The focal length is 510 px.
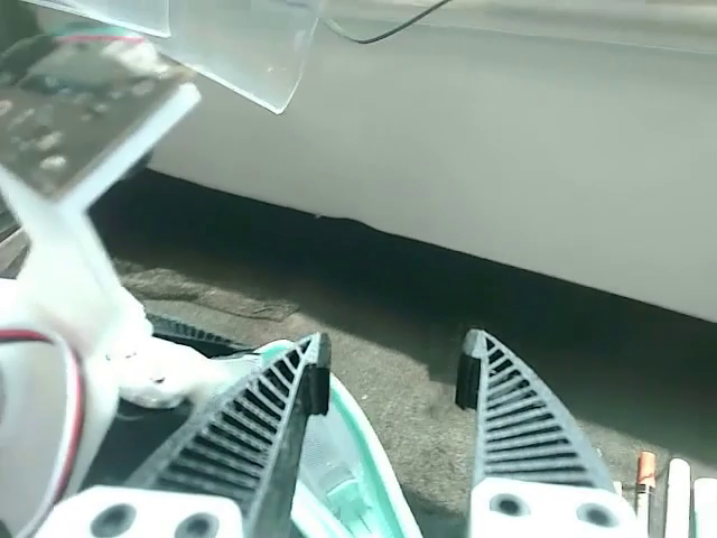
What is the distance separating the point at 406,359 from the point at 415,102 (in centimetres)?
22.8

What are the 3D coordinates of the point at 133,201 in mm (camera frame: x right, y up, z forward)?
(-305, 83, 708)

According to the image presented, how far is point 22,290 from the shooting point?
0.14 meters

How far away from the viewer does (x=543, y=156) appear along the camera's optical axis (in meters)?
0.42

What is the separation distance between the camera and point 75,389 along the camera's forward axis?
13.6 centimetres

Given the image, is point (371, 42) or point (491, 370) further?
point (371, 42)

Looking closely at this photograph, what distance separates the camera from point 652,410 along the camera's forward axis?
1.292 ft

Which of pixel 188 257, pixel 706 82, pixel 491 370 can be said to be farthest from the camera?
pixel 188 257

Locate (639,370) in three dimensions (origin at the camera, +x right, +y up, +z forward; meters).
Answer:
(0.233, -0.089, 0.418)

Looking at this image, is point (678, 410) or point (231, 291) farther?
point (231, 291)

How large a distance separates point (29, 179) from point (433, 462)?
355 millimetres

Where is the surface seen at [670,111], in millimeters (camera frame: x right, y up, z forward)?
(219, 103, 353)

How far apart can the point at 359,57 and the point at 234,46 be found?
0.10 meters

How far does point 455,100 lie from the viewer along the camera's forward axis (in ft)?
1.40

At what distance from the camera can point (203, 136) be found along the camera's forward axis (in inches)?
24.94

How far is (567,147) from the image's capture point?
16.03 inches

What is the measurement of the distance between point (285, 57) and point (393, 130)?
126 mm

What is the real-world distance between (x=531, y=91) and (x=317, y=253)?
0.28 m

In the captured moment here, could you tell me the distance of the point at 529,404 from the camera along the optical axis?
0.10m

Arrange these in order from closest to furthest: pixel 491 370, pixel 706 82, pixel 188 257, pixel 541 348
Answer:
pixel 491 370, pixel 706 82, pixel 541 348, pixel 188 257

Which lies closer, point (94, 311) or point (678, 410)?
point (94, 311)

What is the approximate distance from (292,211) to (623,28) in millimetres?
407

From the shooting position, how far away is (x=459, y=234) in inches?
20.69
